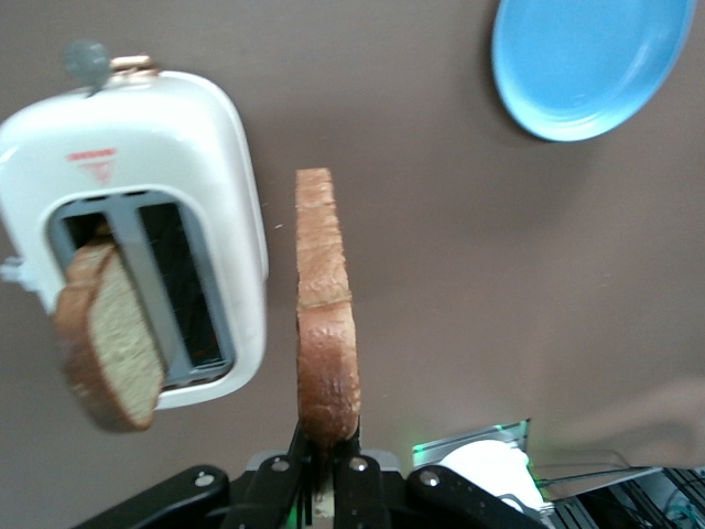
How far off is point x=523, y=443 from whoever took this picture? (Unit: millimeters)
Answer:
Roughly 707 millimeters.
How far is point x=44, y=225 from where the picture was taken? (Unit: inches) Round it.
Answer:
Roughly 9 inches.
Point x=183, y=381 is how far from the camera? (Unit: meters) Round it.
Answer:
Roughly 0.31 meters.
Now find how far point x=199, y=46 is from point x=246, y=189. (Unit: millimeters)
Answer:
Roughly 137 millimeters.
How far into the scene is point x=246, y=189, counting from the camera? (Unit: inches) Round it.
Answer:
Roughly 13 inches.
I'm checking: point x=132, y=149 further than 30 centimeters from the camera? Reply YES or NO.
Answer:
NO.
